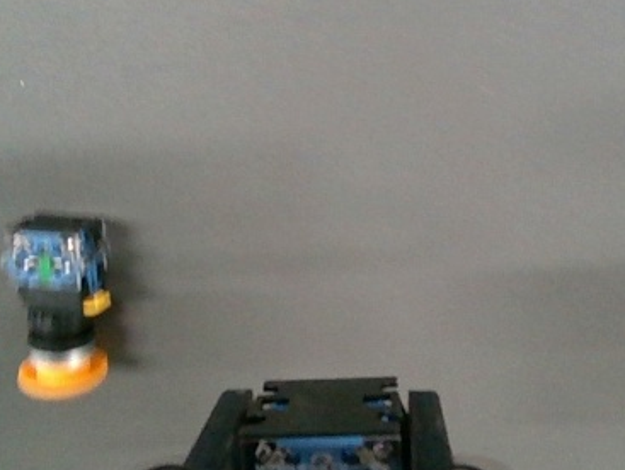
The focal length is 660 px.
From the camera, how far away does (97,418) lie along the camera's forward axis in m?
0.360

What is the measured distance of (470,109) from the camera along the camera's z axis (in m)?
0.286

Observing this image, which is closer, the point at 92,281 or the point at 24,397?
the point at 92,281

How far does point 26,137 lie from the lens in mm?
310

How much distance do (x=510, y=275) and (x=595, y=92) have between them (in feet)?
0.304

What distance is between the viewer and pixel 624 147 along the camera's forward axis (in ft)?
0.932

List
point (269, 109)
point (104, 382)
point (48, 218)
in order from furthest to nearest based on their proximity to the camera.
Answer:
point (104, 382), point (48, 218), point (269, 109)

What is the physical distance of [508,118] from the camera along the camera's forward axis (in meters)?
0.286

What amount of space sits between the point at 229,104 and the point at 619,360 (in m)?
0.226

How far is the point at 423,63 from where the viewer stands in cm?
28.1

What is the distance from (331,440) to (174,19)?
0.209 meters

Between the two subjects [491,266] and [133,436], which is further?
[133,436]

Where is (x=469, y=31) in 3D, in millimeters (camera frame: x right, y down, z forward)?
(67, -87, 275)

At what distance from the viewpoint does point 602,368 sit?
32.3cm

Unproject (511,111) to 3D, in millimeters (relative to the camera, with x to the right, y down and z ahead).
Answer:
(88, -55, 284)

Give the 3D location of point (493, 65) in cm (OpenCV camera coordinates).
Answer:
(7.8, -7.4, 27.8)

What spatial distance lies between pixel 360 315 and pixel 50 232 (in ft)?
0.483

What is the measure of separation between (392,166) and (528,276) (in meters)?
0.085

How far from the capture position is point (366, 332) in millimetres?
328

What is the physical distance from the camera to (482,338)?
32.4 cm

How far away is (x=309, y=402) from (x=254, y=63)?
0.178m

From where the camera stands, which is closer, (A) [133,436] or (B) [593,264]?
(B) [593,264]

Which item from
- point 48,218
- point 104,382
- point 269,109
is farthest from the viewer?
point 104,382
